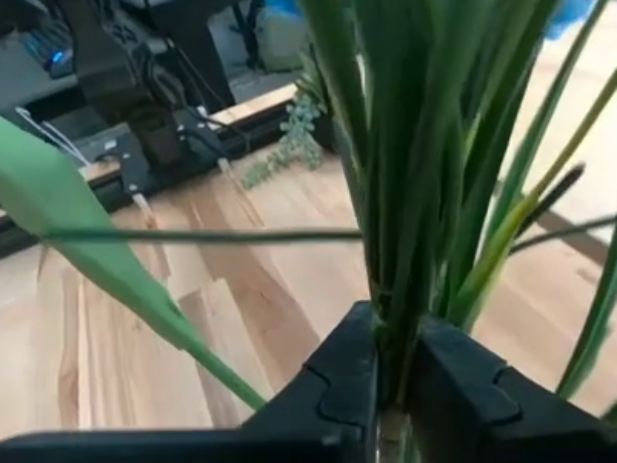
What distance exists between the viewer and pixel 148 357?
1.302 feet

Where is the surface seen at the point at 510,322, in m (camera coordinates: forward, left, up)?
(0.322, -0.135, -0.061)

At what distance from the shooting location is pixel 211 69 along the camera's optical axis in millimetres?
1063

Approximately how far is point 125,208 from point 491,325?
0.457 m

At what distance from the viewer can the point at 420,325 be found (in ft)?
0.298

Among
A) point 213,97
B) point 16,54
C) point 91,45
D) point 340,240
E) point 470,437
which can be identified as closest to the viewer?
point 470,437

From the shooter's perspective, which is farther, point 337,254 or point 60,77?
point 60,77

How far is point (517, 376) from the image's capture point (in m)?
0.069

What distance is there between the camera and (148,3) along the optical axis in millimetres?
956

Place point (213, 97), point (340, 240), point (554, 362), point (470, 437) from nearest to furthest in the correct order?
1. point (470, 437)
2. point (554, 362)
3. point (340, 240)
4. point (213, 97)

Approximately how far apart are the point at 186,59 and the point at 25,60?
44.7cm

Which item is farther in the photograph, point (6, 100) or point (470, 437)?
point (6, 100)

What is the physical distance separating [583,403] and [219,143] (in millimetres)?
499

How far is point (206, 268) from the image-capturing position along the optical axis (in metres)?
0.470

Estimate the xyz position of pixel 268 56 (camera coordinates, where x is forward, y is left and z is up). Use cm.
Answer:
(338.6, 26.0, 117.5)

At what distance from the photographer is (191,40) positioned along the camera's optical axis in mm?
1018

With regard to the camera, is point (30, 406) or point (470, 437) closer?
point (470, 437)

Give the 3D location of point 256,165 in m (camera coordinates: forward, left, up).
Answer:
(0.604, 0.061, 0.079)

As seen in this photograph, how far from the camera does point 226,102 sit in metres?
1.108

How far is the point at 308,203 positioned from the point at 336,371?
0.442 metres

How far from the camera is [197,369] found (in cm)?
37.1

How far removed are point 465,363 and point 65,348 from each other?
43.4cm

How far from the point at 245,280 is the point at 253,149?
0.831 ft
